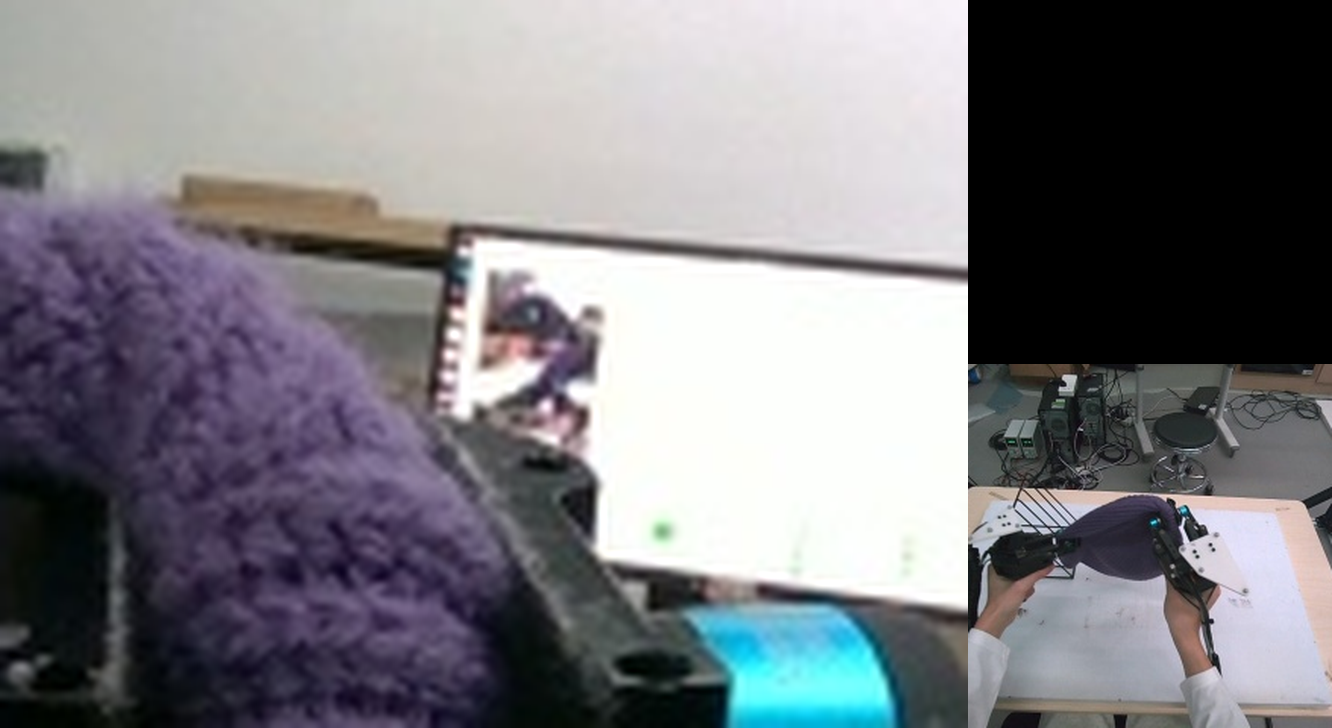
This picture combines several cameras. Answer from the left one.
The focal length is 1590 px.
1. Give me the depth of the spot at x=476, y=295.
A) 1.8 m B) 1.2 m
A) 1.8 m
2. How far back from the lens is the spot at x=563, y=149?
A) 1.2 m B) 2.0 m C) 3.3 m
C) 3.3 m
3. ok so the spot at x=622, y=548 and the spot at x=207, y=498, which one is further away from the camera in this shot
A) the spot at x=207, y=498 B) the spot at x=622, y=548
B) the spot at x=622, y=548
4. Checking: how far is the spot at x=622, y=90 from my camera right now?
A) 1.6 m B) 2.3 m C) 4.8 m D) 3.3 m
D) 3.3 m
